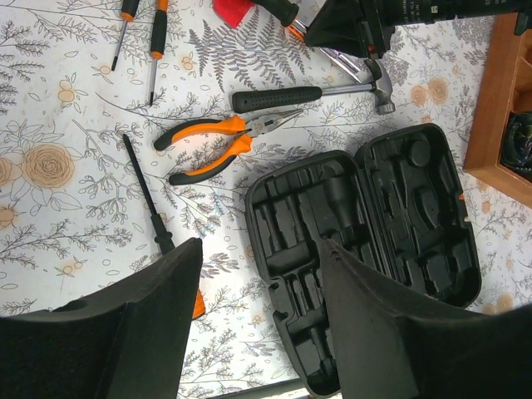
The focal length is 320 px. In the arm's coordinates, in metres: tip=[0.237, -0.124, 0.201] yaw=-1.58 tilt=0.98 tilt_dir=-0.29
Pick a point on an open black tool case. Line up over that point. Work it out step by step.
Open black tool case: pixel (390, 207)
Where the gripper would land: (190, 229)
Error right in the picture ≈ 0.236 m
Error up in the picture ≈ 0.025 m
Picture right, in the arm's axes = (cos(yaw), sin(yaw)) = (cos(-1.58), sin(-1.58)) = (-0.009, -1.000)
Picture up, in the arm's axes = (-sin(yaw), cos(yaw)) = (1.000, -0.009)
Move = error right × picture right + error up × picture up = 0.236 × (-0.009, -1.000) + 0.025 × (1.000, -0.009) = (0.023, -0.236) m
Goal = tip + move = (0.237, -0.124) + (0.023, -0.236) = (0.260, -0.360) m
Distance to move = √(0.023² + (-0.236)²) = 0.237 m
Lined up before moving (within 0.02 m)? 0.237 ≥ 0.02, so no
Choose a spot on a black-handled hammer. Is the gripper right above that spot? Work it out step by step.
Black-handled hammer: pixel (315, 93)
Where the gripper would land: (190, 229)
Error right in the picture ≈ 0.136 m
Error up in the picture ≈ 0.154 m
Picture right, in the arm's axes = (cos(yaw), sin(yaw)) = (cos(-1.58), sin(-1.58)) = (-0.009, -1.000)
Picture up, in the arm's axes = (-sin(yaw), cos(yaw)) = (1.000, -0.009)
Move = error right × picture right + error up × picture up = 0.136 × (-0.009, -1.000) + 0.154 × (1.000, -0.009) = (0.153, -0.137) m
Goal = tip + move = (0.237, -0.124) + (0.153, -0.137) = (0.390, -0.261) m
Distance to move = √(0.153² + (-0.137)²) = 0.205 m
Lined up (within 0.02 m)? 0.205 ≥ 0.02, so no
